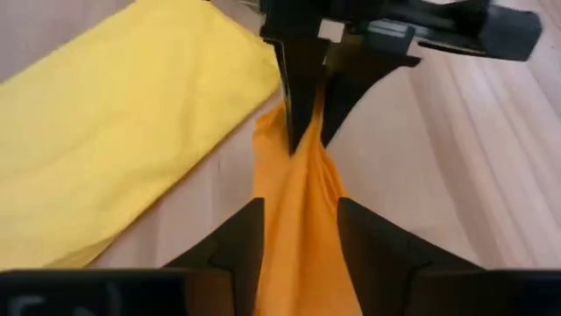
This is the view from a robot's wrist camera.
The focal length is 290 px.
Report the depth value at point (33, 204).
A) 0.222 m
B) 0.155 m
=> A)
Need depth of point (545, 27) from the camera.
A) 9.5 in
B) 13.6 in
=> B)
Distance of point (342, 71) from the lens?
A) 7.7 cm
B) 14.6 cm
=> B)
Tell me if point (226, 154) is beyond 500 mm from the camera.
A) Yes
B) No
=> B)
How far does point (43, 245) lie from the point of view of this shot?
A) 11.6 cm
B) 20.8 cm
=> B)
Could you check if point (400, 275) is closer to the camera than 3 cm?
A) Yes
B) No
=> B)
